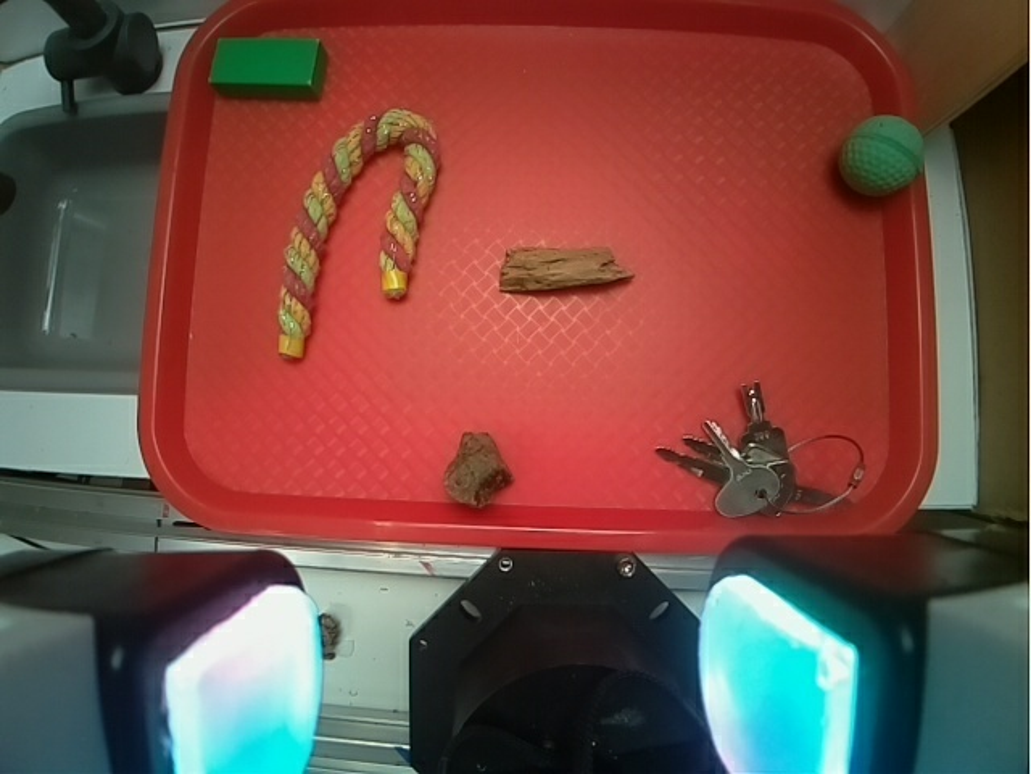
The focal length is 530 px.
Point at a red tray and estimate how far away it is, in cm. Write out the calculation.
Position in the image: (709, 179)
Edges: (152, 276), (930, 276)
Size in the image = 930 - 152 = 778 px
Actual size ≈ 42.4 cm
Distance from the camera = focal length * actual size / size in the image = 530 * 42.4 / 778 = 28.9 cm
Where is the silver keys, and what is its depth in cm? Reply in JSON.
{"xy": [743, 465], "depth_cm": 26.6}
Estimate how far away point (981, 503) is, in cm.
27.2
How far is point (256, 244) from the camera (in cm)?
29.8
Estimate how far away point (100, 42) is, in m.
0.277
